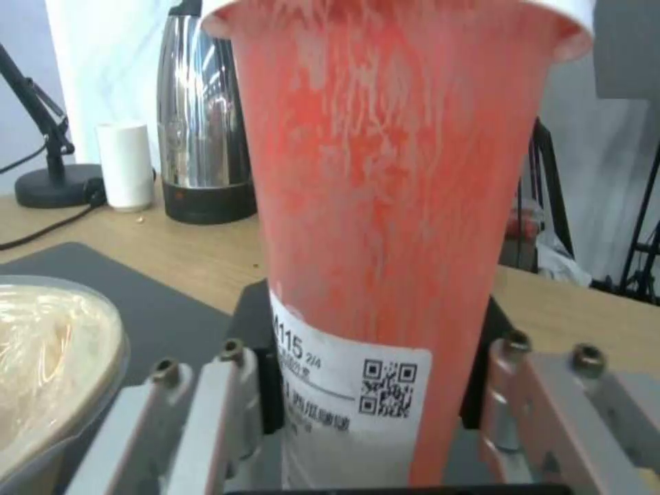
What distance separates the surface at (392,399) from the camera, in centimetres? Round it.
I'd estimate 8 centimetres.
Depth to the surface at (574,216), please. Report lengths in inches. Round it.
It's 94 inches away.
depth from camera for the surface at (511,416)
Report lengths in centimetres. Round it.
Somewhere near 9 centimetres.
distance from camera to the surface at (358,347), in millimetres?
Estimated at 72 millimetres.
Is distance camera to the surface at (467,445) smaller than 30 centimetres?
yes
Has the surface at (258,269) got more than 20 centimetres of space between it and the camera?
yes
